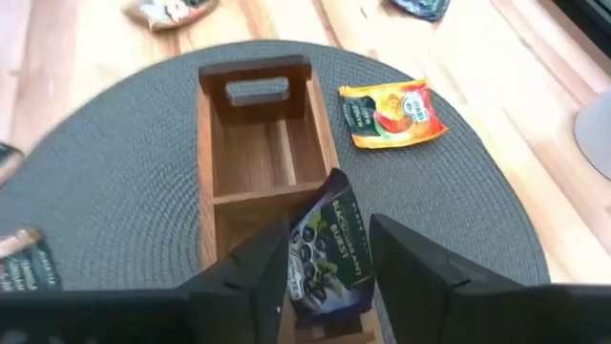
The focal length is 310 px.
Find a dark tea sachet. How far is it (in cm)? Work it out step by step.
Location: (331, 281)
Edges: (317, 195), (336, 319)
Span in pixels = √((336 − 317)² + (319 − 195)²) = 125 px
Real span ≈ 6.0 cm
Distance = focal length × real span / span in pixels = 310 × 6.0 / 125 = 14.9 cm
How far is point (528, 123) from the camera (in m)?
0.25
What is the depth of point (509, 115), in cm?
25.7
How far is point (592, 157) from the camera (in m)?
0.23
